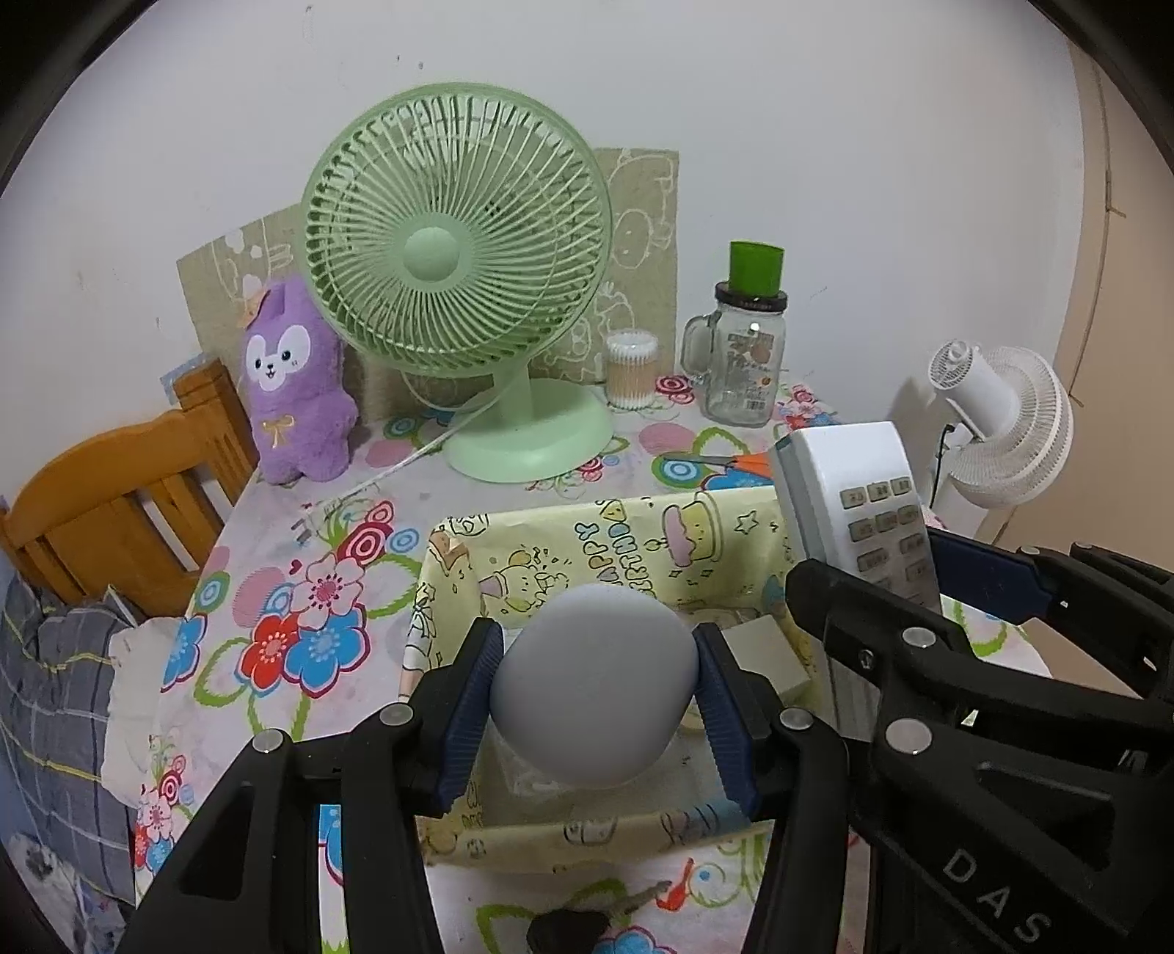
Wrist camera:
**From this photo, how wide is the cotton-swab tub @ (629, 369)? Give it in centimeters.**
5.8 centimeters

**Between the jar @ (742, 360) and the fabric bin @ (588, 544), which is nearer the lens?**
the fabric bin

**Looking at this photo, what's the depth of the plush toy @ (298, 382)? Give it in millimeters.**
366 millimeters

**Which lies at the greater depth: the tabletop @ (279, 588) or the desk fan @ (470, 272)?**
the tabletop

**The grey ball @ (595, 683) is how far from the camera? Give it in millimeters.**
98 millimeters

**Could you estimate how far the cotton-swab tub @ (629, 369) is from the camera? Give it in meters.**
0.457 meters

